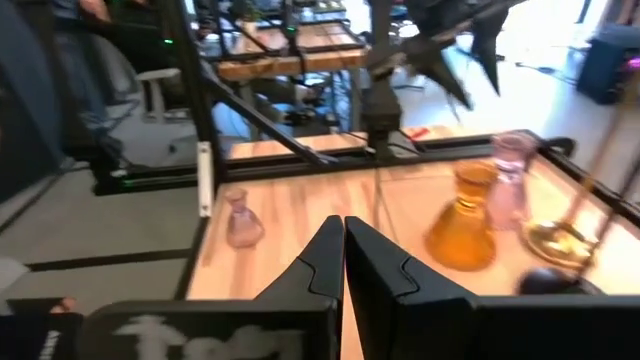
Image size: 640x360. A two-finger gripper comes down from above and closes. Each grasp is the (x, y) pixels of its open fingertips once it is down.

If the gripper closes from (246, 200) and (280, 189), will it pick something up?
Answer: No

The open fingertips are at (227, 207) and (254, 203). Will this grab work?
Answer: Yes

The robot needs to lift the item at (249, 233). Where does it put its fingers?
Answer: [[222, 215], [258, 202]]

